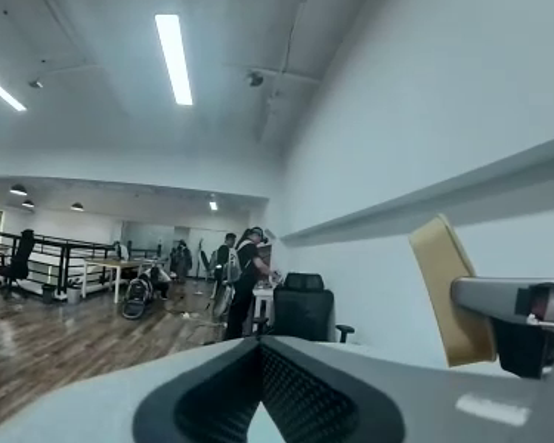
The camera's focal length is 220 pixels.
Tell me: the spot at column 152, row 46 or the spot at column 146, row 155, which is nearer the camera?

The spot at column 152, row 46

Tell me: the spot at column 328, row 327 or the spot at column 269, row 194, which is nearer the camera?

The spot at column 328, row 327

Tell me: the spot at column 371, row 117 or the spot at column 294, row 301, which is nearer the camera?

The spot at column 371, row 117

